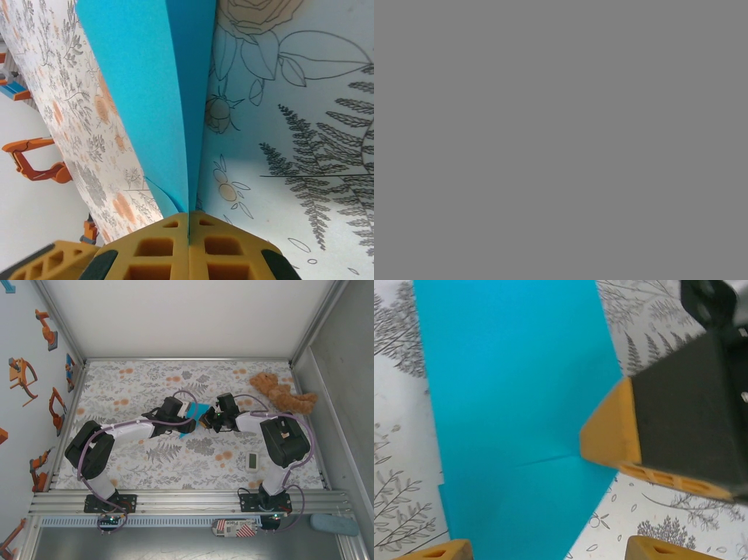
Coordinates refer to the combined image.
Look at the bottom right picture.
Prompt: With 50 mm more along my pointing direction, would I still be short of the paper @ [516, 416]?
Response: Yes.

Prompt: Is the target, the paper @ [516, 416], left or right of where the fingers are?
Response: Left.

